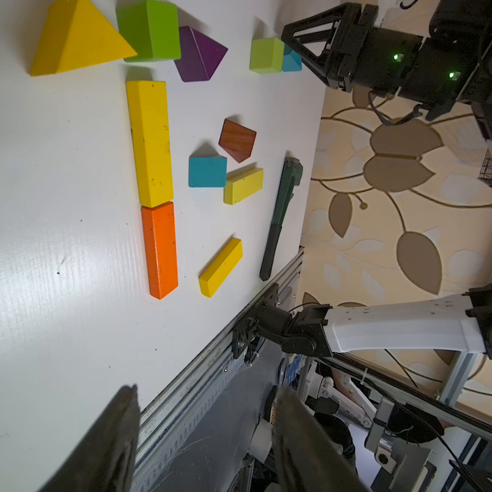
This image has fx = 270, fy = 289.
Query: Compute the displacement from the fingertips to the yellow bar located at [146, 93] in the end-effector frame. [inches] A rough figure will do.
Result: left: 2 inches, up: 4 inches, forward: 7 inches
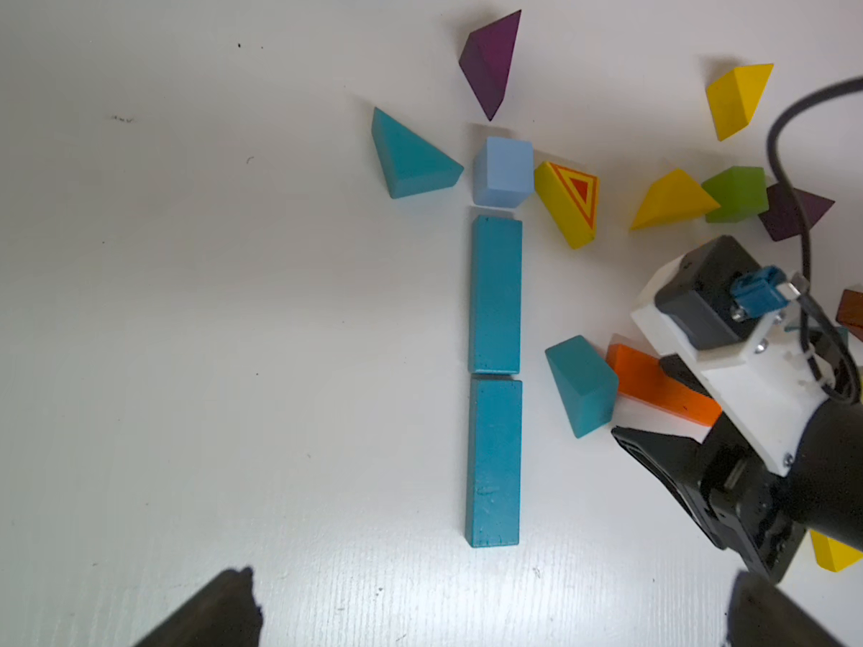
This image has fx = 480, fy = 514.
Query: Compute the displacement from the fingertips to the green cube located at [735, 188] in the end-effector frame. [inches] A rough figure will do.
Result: right: 7 inches, up: 1 inch, forward: 11 inches
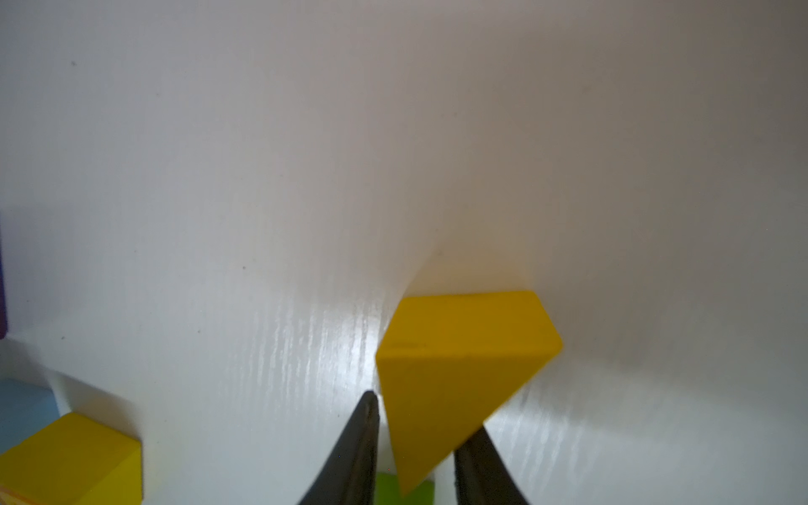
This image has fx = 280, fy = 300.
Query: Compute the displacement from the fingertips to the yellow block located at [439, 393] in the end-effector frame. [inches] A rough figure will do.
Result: right: 0 inches, up: 1 inch, back: 1 inch
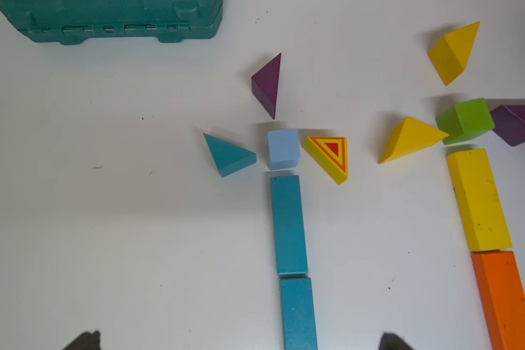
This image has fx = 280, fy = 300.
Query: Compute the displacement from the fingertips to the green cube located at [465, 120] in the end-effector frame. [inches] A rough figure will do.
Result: right: 8 inches, up: 1 inch, forward: 8 inches
